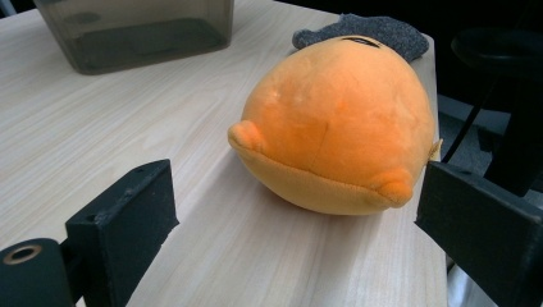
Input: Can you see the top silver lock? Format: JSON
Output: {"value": false}
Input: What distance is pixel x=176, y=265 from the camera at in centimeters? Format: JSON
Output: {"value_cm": 17.3}
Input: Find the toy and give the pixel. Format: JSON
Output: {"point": [364, 28]}
